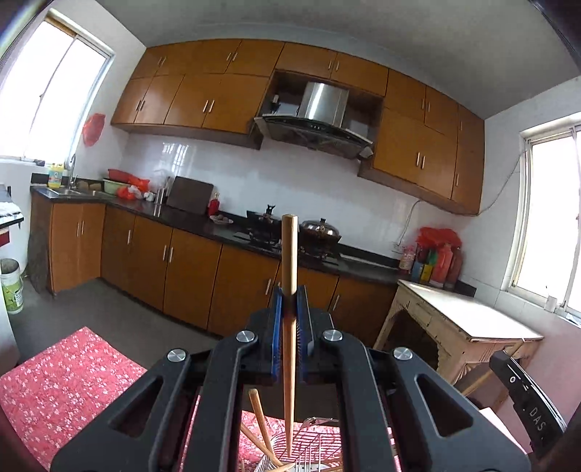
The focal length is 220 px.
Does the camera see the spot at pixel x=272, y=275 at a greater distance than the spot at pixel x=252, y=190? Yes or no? no
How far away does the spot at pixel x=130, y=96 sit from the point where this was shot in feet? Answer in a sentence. It's about 4.9 ft away.
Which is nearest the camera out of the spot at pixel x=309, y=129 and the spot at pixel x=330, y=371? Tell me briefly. The spot at pixel x=330, y=371.
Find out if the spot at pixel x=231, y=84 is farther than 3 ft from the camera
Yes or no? yes
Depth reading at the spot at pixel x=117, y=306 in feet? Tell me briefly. 4.2 ft or so.
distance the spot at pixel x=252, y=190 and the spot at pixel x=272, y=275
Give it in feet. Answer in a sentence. I get 2.8 ft.
